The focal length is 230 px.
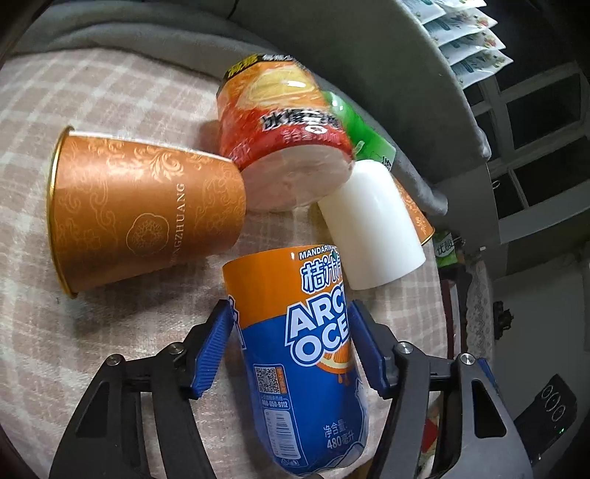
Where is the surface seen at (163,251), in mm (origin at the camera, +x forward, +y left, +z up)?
(78, 49, -3)

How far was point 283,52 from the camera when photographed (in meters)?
0.182

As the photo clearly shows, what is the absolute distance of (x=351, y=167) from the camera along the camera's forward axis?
0.427ft

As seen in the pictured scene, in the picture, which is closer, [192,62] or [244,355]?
[244,355]

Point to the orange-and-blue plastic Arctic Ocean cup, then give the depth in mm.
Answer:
(299, 350), 84 mm

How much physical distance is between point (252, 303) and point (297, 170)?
0.238ft

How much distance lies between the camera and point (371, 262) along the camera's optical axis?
15.9 cm

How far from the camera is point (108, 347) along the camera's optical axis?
79 millimetres

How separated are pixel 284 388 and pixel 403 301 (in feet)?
0.778

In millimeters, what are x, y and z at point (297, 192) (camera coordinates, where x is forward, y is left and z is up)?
(144, -4, 34)

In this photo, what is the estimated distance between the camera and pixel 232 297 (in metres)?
0.099

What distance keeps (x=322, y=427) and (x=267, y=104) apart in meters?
0.157

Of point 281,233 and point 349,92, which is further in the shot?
point 349,92

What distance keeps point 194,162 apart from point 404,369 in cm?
11.2

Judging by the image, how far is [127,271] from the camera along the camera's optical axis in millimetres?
70

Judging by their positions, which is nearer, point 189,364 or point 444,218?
point 189,364

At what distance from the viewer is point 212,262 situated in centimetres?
13.4

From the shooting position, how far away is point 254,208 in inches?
5.93
